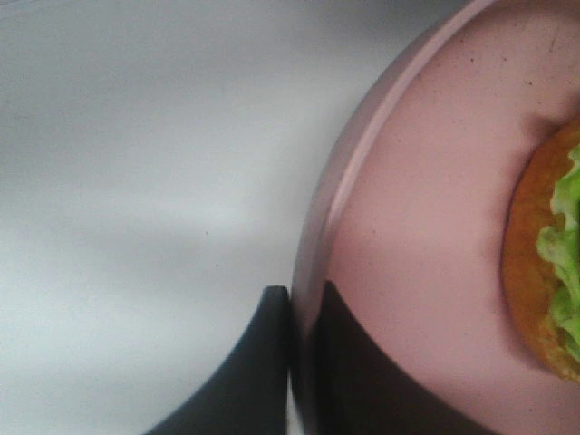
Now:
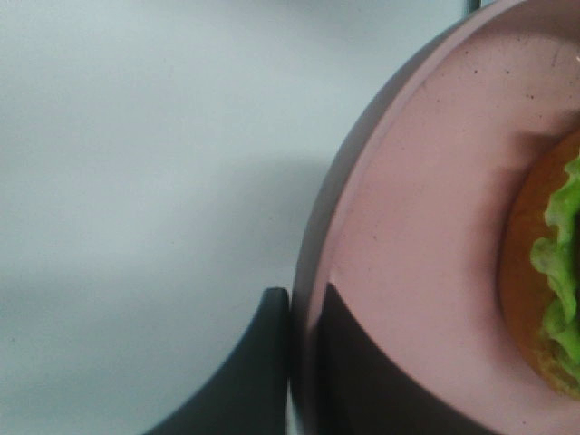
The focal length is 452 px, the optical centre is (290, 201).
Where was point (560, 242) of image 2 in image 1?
moved
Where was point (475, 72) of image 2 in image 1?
moved
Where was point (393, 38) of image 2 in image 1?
[270, 263]
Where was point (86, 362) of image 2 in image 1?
out of view
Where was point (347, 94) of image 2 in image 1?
[164, 355]
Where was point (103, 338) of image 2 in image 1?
out of view
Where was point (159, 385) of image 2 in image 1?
out of view
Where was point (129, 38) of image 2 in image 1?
out of view
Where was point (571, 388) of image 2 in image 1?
moved
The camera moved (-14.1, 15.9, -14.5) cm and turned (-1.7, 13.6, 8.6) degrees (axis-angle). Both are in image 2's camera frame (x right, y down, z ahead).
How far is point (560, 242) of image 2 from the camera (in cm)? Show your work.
In image 1: it moved, so can't triangulate
Depth by eye ≈ 13.4 cm
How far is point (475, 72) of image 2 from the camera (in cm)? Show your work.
In image 1: it moved, so can't triangulate
Depth by eye ≈ 13.5 cm
